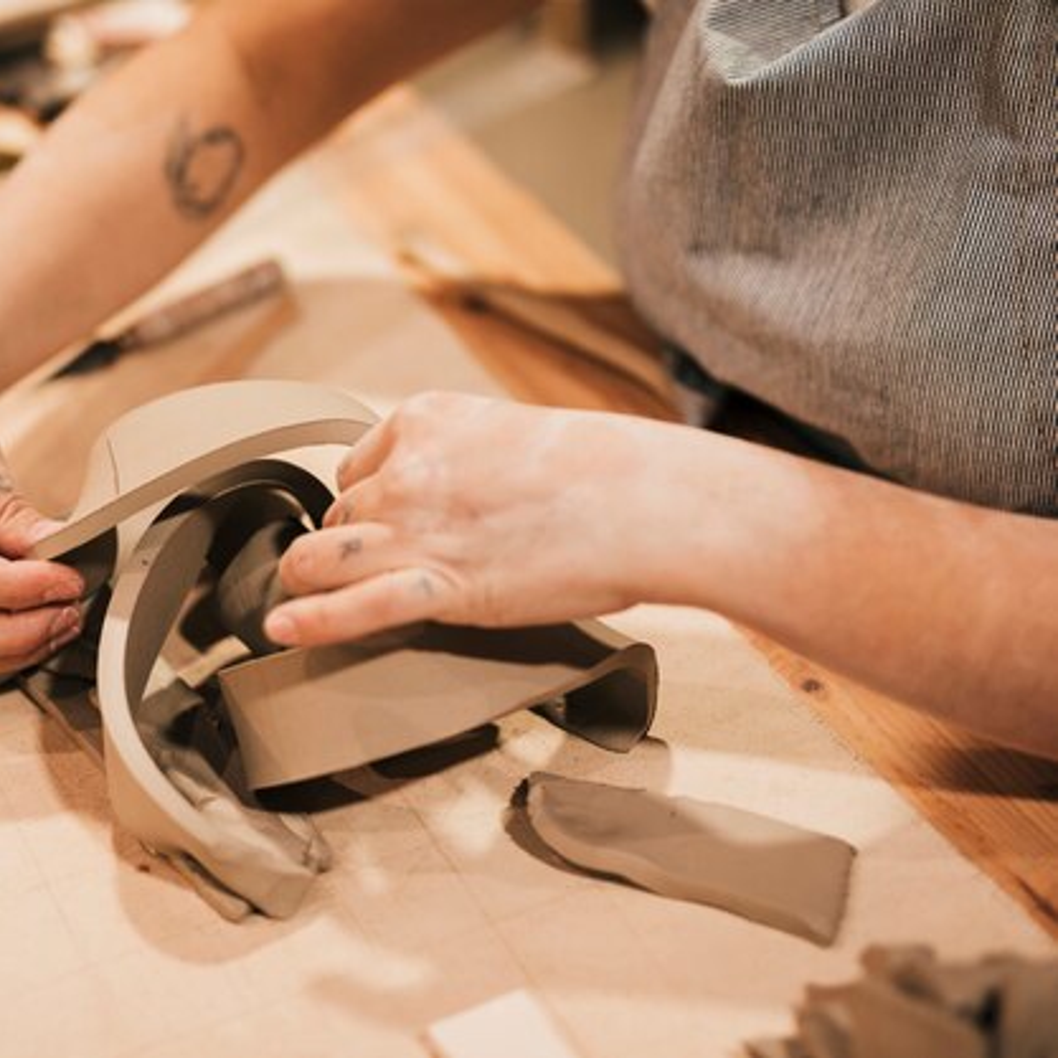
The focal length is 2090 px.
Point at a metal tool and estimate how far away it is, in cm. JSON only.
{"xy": [181, 318], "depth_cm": 101.8}
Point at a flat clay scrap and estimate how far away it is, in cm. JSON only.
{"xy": [696, 851], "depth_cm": 72.5}
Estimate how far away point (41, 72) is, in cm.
122.7
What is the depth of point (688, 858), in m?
0.72
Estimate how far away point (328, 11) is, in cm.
94.3
